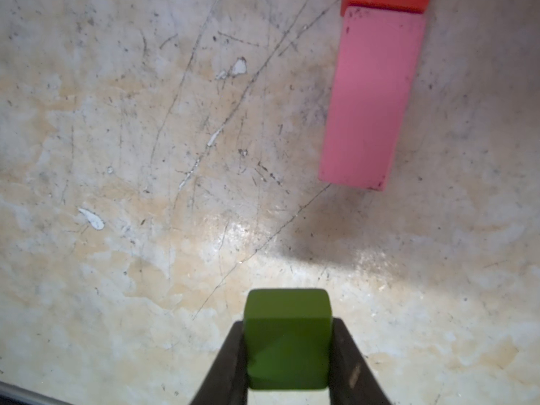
> is the spot at pixel (372, 98) closer than 62 mm to the camera
Format: JSON
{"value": false}
> Camera distance of the green block at (288, 308) (mm)? Format: JSON
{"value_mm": 87}
> Report the depth value at the spot at pixel (445, 357). Answer in mm. Format: JSON
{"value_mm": 128}
> What's the z-distance of the spot at pixel (440, 282) from the camera (mm)? Format: JSON
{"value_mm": 119}
